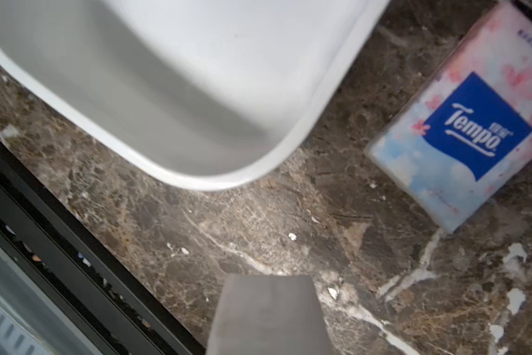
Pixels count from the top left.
Suppose the arm on whichever side of the frame is closer handles the blue logo square. Is that the right-side arm?
[A] yes
[B] no
[A] yes
Measuring sideways from the blue logo square, which edge of the frame, left or right, could a ruler reach only in the longest distance?
[A] right
[B] left
[B] left
